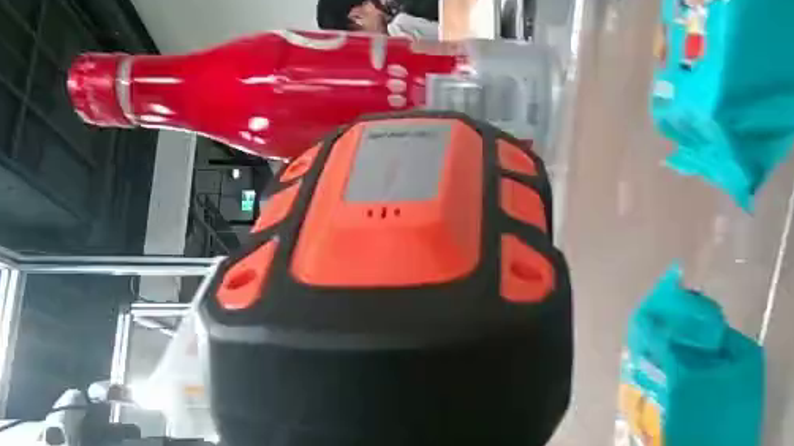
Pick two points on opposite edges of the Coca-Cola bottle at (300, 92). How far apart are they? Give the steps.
Physical span ≈ 18.4 cm
Edges: (76, 107), (553, 77)
Span in pixels = √((553 - 76)² + (107 - 77)²) = 478 px
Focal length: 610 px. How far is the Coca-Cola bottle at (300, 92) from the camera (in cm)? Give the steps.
Depth = focal length · physical span / span in pixels = 610 · 18.4 / 478 = 23.5 cm
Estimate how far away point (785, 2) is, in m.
0.16
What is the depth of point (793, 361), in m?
0.21
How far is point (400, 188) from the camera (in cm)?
10.0
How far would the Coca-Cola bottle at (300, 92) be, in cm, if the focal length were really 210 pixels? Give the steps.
Depth = focal length · physical span / span in pixels = 210 · 18.4 / 478 = 8.1 cm
